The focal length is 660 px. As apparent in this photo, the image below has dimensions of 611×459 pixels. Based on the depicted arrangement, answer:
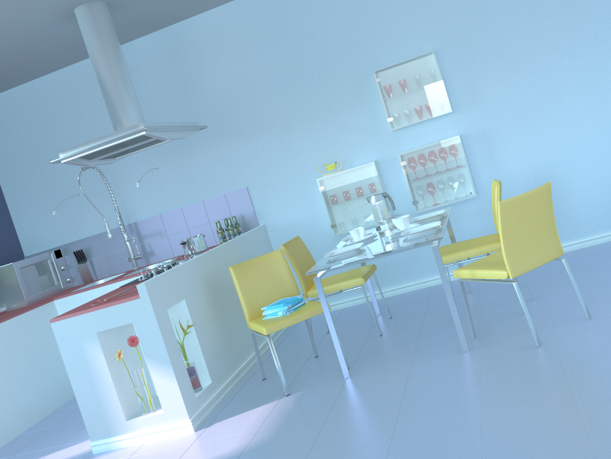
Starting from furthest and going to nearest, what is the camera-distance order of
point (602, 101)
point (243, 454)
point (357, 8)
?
1. point (357, 8)
2. point (602, 101)
3. point (243, 454)

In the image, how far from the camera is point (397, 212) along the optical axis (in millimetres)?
4970

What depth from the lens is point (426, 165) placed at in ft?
15.4

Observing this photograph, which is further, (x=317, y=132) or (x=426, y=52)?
(x=317, y=132)

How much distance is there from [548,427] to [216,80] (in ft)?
12.3

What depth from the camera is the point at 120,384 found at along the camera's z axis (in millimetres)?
3554

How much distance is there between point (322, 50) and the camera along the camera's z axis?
492 centimetres

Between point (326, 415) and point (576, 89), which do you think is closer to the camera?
point (326, 415)

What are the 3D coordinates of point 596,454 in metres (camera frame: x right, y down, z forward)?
(0.89, 0.69, 2.03)

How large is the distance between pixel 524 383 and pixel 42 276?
4.07 metres

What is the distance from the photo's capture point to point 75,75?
5454mm

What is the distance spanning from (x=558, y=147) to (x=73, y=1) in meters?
3.34

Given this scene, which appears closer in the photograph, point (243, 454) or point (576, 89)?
point (243, 454)

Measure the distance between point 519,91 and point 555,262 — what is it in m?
1.22

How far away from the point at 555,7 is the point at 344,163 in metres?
1.82

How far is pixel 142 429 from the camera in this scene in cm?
350

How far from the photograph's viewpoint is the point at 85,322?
348cm

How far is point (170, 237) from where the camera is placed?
5452 mm

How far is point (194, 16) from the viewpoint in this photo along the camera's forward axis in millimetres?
5122

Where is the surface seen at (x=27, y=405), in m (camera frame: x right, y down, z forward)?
(-1.89, 1.20, 4.60)

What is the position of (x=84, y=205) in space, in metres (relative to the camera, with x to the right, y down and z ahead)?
(-1.86, -0.20, 5.62)

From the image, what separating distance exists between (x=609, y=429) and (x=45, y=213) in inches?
192

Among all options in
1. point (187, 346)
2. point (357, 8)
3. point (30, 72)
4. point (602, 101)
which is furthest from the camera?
point (30, 72)
